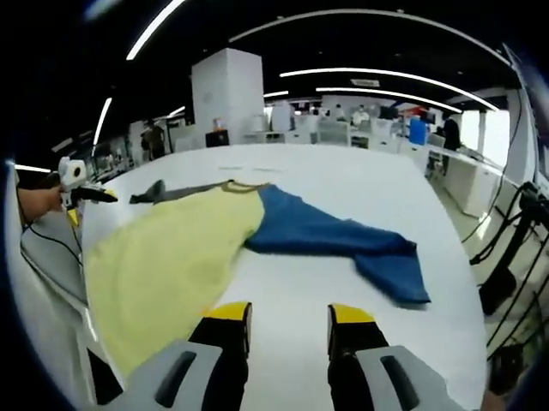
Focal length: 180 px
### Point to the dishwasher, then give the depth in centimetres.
I don't see the dishwasher anywhere in the frame.

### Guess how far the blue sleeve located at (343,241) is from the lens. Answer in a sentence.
It's roughly 21.9 centimeters from the lens.

